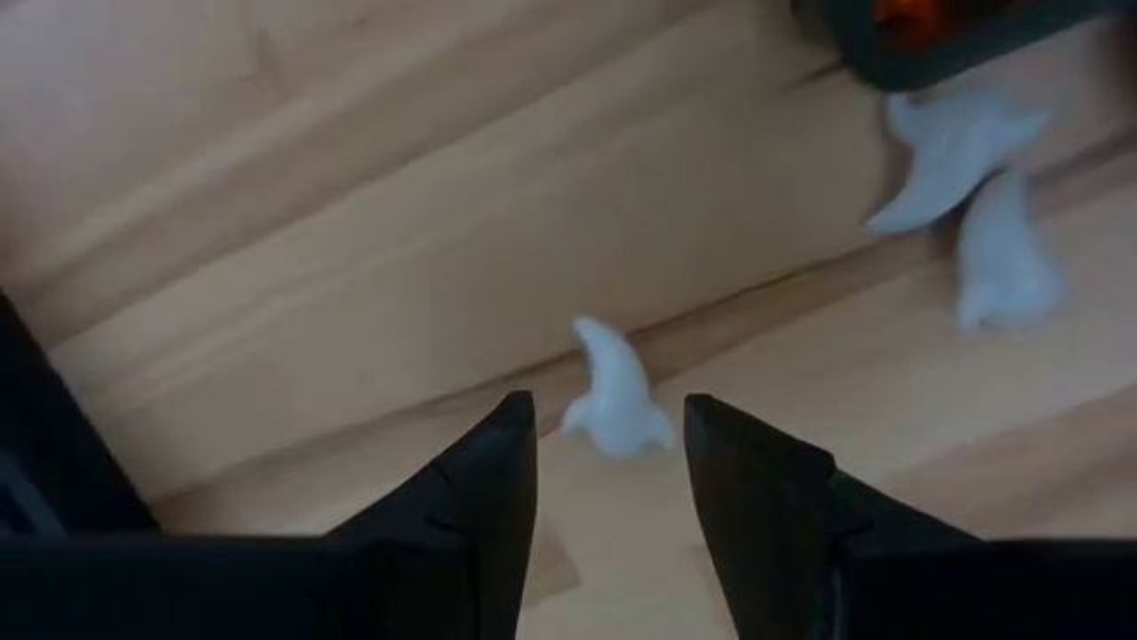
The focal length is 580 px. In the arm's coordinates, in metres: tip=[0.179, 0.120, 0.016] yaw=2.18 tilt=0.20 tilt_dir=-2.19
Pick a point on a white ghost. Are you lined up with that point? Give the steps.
White ghost: pixel (613, 411)
Spot straight below the gripper: (624, 398)
Gap right in the picture ~ -0.002 m
Gap up in the picture ~ -0.003 m
Picture right, in the arm's axes = (cos(yaw), sin(yaw)) = (cos(2.18), sin(2.18)) = (-0.572, 0.820)
Picture up, in the arm's axes = (-sin(yaw), cos(yaw)) = (-0.820, -0.572)
Move = gap right * picture right + gap up * picture up = -0.002 * (-0.572, 0.820) + (-0.003) * (-0.820, -0.572) = (0.004, 0.000) m
New position = tip + move = (0.179, 0.120) + (0.004, 0.000) = (0.183, 0.120) m
Distance to move = sqrt(0.004**2 + 0.000**2) = 0.004 m
Lined up (within 0.02 m)? 0.004 < 0.02, so yes
